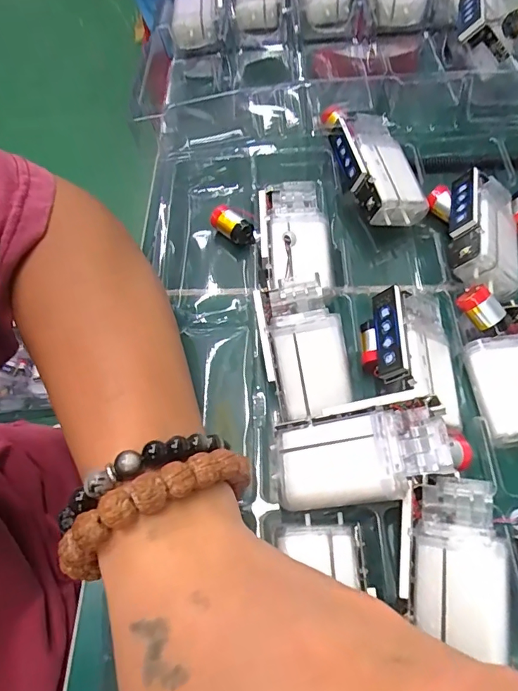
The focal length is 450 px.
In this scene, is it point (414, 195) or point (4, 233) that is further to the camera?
point (414, 195)

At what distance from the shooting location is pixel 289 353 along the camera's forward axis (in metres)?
0.236

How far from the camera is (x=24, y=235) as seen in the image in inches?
8.90

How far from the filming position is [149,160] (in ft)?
1.226

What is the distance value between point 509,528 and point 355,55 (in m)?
0.373

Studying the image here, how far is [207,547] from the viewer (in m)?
0.148

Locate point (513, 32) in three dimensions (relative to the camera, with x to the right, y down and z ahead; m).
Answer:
(0.163, -0.201, 0.291)

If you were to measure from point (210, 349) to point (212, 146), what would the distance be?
0.137 m

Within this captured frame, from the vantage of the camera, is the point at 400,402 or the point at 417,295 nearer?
the point at 400,402

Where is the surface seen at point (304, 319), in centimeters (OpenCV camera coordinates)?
(2.4, -1.4, 23.6)

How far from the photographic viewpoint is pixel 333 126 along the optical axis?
0.293m

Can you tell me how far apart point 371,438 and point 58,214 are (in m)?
0.191

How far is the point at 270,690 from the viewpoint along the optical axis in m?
0.112

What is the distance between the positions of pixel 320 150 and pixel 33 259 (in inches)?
7.99

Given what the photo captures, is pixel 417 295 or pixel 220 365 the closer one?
pixel 417 295

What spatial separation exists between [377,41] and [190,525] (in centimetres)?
38.3

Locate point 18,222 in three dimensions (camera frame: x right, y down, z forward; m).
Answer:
(-0.119, -0.061, 0.225)

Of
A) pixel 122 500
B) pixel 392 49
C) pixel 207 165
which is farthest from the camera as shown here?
pixel 392 49

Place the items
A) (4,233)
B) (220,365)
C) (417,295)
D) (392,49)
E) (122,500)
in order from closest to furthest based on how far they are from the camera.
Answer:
(122,500), (4,233), (417,295), (220,365), (392,49)

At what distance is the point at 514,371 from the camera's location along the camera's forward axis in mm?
238

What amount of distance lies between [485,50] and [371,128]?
0.309ft

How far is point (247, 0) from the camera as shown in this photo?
1.273 ft

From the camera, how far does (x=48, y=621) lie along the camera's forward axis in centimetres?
32.3
